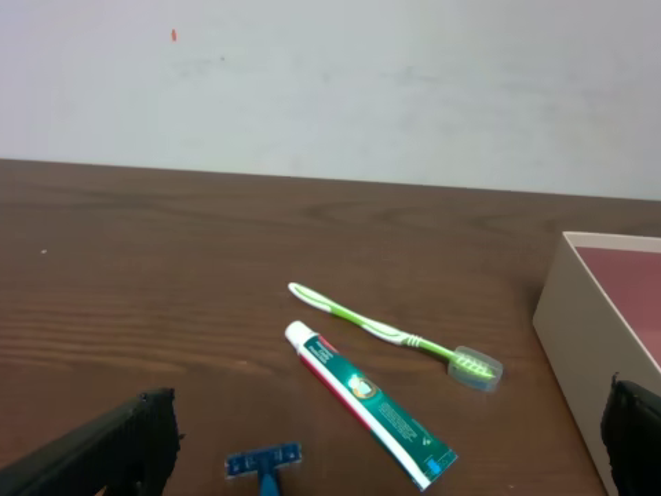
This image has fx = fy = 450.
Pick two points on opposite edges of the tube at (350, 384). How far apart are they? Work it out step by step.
Real size ~ 14.6 cm
Endpoints: (290, 324), (439, 473)
Apparent size = sqrt((439 - 290)**2 + (473 - 324)**2) = 211 px
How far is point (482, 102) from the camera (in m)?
0.565
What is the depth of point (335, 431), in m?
0.281
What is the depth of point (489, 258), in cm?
47.5
